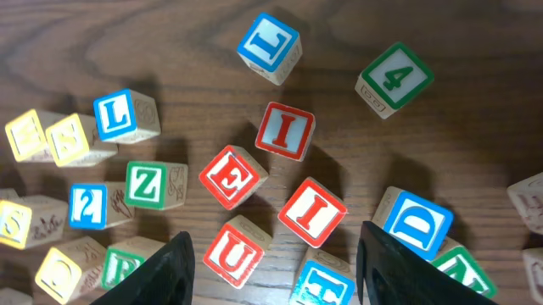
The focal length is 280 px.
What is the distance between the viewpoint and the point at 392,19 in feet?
0.62

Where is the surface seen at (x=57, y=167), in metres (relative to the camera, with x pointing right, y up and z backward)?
(-0.180, -0.014, -0.232)

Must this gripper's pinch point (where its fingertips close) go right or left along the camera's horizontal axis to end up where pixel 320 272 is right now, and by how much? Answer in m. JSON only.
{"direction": "right", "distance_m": 0.030}

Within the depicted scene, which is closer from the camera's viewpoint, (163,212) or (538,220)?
(538,220)

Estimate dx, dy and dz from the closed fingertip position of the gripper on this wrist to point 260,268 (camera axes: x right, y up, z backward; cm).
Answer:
(-0.5, -4.9, -10.1)

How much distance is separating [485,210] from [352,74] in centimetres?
12.2

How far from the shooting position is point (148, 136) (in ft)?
0.69

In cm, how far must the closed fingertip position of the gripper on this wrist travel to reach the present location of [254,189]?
8.8

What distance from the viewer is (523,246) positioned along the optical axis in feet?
0.55

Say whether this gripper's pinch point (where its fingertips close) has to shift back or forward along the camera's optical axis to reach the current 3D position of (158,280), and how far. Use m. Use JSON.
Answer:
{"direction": "back", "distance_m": 0.026}

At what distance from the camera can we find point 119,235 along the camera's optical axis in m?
0.22

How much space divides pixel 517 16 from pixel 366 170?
0.14 metres

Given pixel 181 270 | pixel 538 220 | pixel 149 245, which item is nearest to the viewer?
pixel 181 270

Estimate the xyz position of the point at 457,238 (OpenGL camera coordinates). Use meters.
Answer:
(0.120, -0.056, -0.173)

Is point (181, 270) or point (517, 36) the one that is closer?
point (181, 270)

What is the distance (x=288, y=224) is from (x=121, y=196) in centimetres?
12.6

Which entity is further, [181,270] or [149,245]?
[149,245]

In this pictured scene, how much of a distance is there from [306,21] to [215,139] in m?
0.11

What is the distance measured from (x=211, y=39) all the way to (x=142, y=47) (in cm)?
5.9

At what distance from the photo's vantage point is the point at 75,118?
19.4 cm

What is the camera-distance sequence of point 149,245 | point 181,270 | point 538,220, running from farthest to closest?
point 149,245
point 538,220
point 181,270

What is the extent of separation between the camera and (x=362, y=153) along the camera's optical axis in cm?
18.7

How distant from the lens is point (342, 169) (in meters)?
0.19

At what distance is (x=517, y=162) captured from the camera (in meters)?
0.17

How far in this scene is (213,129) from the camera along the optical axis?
20.8 cm

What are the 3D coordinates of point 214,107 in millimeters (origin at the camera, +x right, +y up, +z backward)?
(-41, 33, -208)
